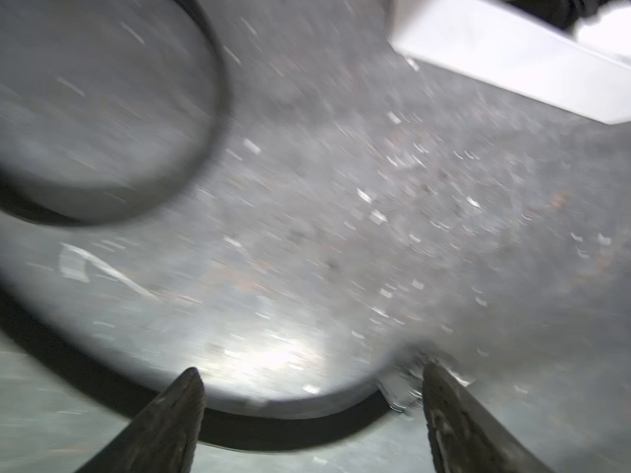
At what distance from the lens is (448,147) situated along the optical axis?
0.284m

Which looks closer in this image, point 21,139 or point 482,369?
point 21,139

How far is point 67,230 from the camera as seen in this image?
209 millimetres

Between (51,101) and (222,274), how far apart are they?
16.9cm

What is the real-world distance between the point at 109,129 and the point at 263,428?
0.271 metres

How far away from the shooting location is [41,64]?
0.638ft

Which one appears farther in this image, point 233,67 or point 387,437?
point 387,437

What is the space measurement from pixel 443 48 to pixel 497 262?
0.215 m

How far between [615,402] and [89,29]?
0.699 metres

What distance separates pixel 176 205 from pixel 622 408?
0.614m

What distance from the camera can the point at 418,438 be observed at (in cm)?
31.0

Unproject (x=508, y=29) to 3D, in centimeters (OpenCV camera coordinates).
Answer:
(14.6, -14.6, 20.8)

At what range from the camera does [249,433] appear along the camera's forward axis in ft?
0.849

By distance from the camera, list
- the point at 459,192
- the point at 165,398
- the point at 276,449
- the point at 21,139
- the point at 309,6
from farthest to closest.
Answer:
the point at 459,192 > the point at 276,449 > the point at 309,6 > the point at 21,139 > the point at 165,398

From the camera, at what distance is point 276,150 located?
242mm

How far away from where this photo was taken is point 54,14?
7.61 inches

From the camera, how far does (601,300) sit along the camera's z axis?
36.3 cm

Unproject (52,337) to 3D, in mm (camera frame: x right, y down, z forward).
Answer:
(-200, 72, 214)

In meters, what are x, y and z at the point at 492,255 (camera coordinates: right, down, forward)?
(0.196, 0.020, 0.312)

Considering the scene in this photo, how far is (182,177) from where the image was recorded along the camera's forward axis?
0.225 meters

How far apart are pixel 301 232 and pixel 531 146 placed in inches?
10.76

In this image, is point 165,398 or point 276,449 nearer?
point 165,398

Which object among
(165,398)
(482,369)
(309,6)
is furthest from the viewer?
(482,369)
